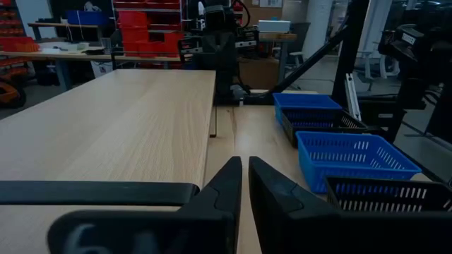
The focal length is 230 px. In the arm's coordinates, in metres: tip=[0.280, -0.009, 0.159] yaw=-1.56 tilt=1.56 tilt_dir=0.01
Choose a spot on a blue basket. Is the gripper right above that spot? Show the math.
Blue basket: pixel (336, 154)
Where the gripper would land: (244, 223)
Error right in the picture ~ 0.195 m
Error up in the picture ~ 0.284 m
Picture right, in the arm's axes = (cos(yaw), sin(yaw)) = (cos(-1.56), sin(-1.56)) = (0.011, -1.000)
Picture up, in the arm's axes = (-sin(yaw), cos(yaw)) = (1.000, 0.011)
Move = error right * picture right + error up * picture up = 0.195 * (0.011, -1.000) + 0.284 * (1.000, 0.011) = (0.286, -0.192) m
Goal = tip + move = (0.280, -0.009) + (0.286, -0.192) = (0.566, -0.201) m
Distance to move = sqrt(0.286**2 + (-0.192)**2) = 0.344 m
Lined up (within 0.02 m)? 0.344 >= 0.02, so no
